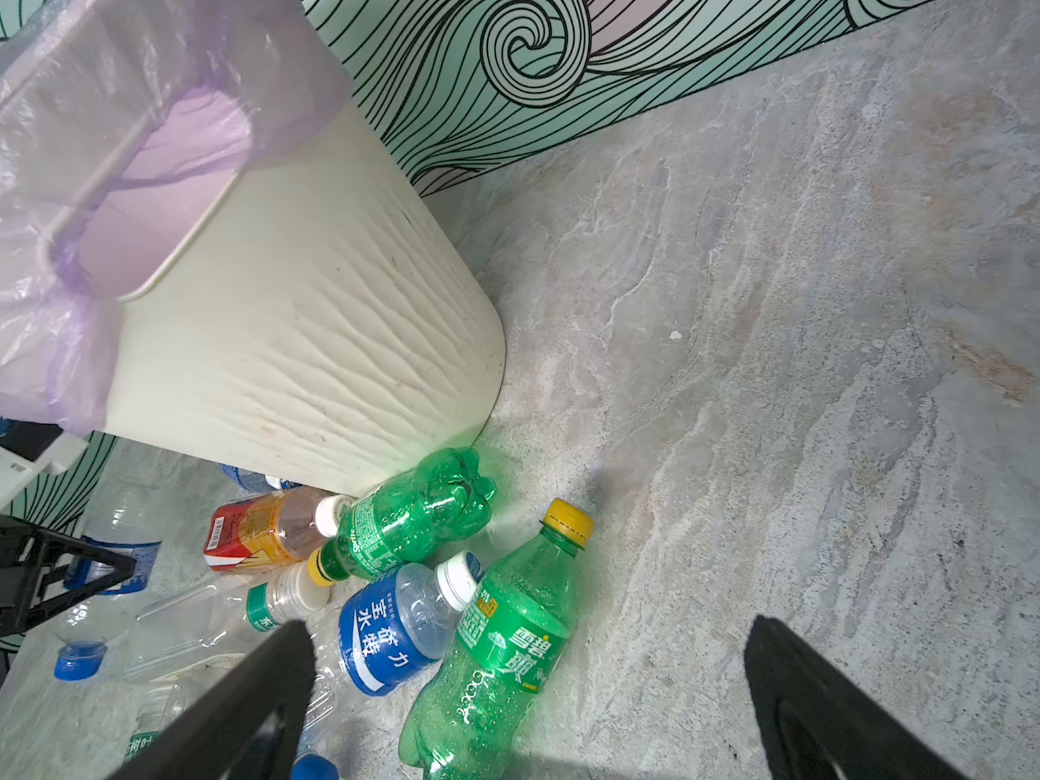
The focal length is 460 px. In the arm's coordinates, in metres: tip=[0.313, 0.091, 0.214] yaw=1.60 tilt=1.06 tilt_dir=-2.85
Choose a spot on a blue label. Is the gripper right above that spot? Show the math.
Blue label: pixel (384, 659)
Where the gripper would land: (677, 661)
Gap right in the picture: about -0.166 m
Gap up in the picture: about 0.002 m
Picture right, in the arm's axes = (cos(yaw), sin(yaw)) = (cos(1.60), sin(1.60)) = (-0.029, 1.000)
Picture up, in the arm's axes = (-sin(yaw), cos(yaw)) = (-1.000, -0.029)
Move = gap right * picture right + gap up * picture up = -0.166 * (-0.029, 1.000) + 0.002 * (-1.000, -0.029) = (0.003, -0.166) m
Goal = tip + move = (0.313, 0.091) + (0.003, -0.166) = (0.316, -0.075) m
Length of the move = sqrt(0.003^2 + (-0.166)^2) = 0.166 m
Lined up (within 0.02 m)? 0.166 >= 0.02, so no
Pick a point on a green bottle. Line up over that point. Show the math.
Green bottle: pixel (520, 620)
Where the gripper would land: (677, 661)
Gap right in the picture: about -0.073 m
Gap up in the picture: about 0.018 m
Picture right, in the arm's axes = (cos(yaw), sin(yaw)) = (cos(1.60), sin(1.60)) = (-0.029, 1.000)
Picture up, in the arm's axes = (-sin(yaw), cos(yaw)) = (-1.000, -0.029)
Move = gap right * picture right + gap up * picture up = -0.073 * (-0.029, 1.000) + 0.018 * (-1.000, -0.029) = (-0.016, -0.074) m
Goal = tip + move = (0.313, 0.091) + (-0.016, -0.074) = (0.297, 0.017) m
Length of the move = sqrt((-0.016)^2 + (-0.074)^2) = 0.076 m
Lined up already (within 0.02 m)? 0.076 >= 0.02, so no
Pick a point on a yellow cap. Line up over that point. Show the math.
Yellow cap: pixel (570, 521)
Where the gripper would land: (677, 661)
Gap right in the picture: about -0.045 m
Gap up in the picture: about 0.069 m
Picture right, in the arm's axes = (cos(yaw), sin(yaw)) = (cos(1.60), sin(1.60)) = (-0.029, 1.000)
Picture up, in the arm's axes = (-sin(yaw), cos(yaw)) = (-1.000, -0.029)
Move = gap right * picture right + gap up * picture up = -0.045 * (-0.029, 1.000) + 0.069 * (-1.000, -0.029) = (-0.068, -0.047) m
Goal = tip + move = (0.313, 0.091) + (-0.068, -0.047) = (0.245, 0.044) m
Length of the move = sqrt((-0.068)^2 + (-0.047)^2) = 0.083 m
Lined up already (within 0.02 m)? 0.083 >= 0.02, so no
